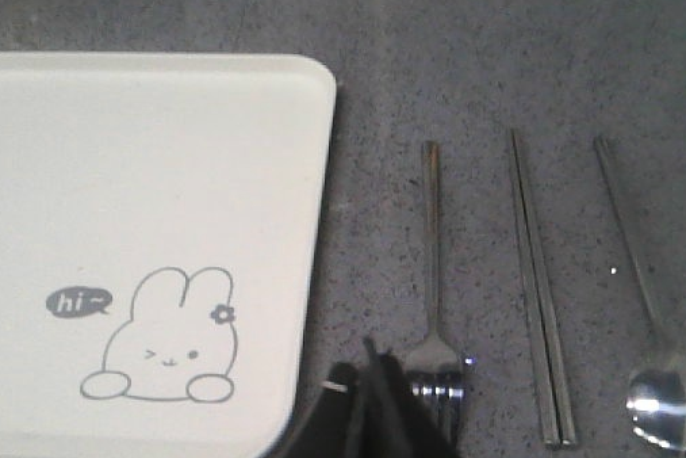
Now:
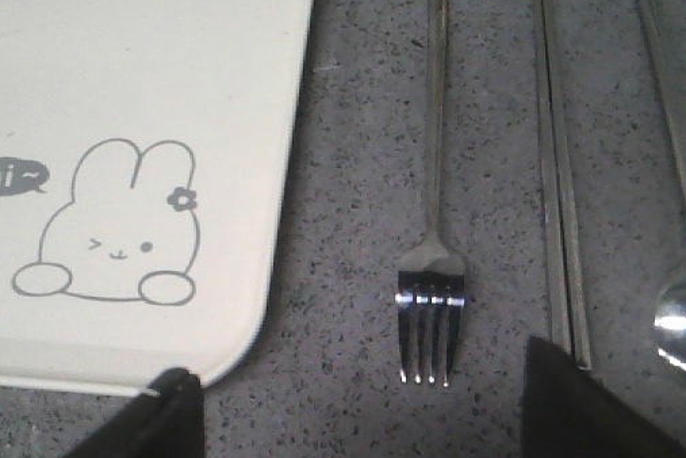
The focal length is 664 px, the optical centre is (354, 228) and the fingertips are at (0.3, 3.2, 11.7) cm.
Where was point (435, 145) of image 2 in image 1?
[433, 262]
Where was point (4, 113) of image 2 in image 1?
[75, 251]
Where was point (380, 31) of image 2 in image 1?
[384, 174]
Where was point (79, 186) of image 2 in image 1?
[137, 307]
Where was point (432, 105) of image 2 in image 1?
[428, 230]
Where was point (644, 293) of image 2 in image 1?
[618, 379]
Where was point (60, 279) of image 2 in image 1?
[121, 384]
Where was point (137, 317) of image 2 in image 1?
[185, 414]
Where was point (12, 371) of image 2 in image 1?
out of view
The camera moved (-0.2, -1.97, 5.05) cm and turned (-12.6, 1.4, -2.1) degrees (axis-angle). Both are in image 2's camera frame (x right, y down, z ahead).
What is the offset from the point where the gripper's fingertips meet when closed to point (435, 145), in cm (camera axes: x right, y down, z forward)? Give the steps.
Match in image 1: (433, 262)
Lens distortion: small
With the camera's turn undone = (433, 262) rotated by (12.6, -1.4, 2.1) degrees = (419, 118)
Disparity in y = 118 - 145 = -27 px
Pixels from centre = 118 - 228 = -110 px
Depth = (focal length × move down - pixels from centre × move ahead) / disparity = (664 × (-1.97) - (-110) × 5.05) / (-27) = (-1308.08 - (-555.5)) / (-27) = -752.58 / (-27) = 27.9 cm
Right of the camera = (x - centre x) × depth / focal length = (435 - 354) × 27.9 / 664 = 3.4 cm
Down from the camera = (y - centre y) × depth / focal length = (145 - 228) × 27.9 / 664 = -3.5 cm
Offset = (right, down, depth) - fingertips = (3.4, -3.5, 27.9) - (0.3, 3.2, 11.7) = (3.1, -6.7, 16.2) cm
Between the fingers? no
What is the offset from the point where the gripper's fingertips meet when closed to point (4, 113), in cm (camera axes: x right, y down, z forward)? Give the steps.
Match in image 1: (75, 251)
Lens distortion: small
With the camera's turn undone = (75, 251) rotated by (12.6, -1.4, 2.1) degrees = (52, 92)
Disparity in x = 52 - 4 = 48 px
Pixels from centre = 52 - 354 = -302 px
Depth = (focal length × move right - pixels from centre × move ahead) / disparity = (664 × (-0.2) - (-302) × 5.05) / 48 = (-132.8 - (-1525.1)) / 48 = 1392.3 / 48 = 29.0 cm
Right of the camera ≈ -15.1 cm
Down from the camera ≈ -5.0 cm
Offset = (right, down, depth) - fingertips = (-15.1, -5.0, 29.0) - (0.3, 3.2, 11.7) = (-15.4, -8.2, 17.3) cm
Between the fingers? no
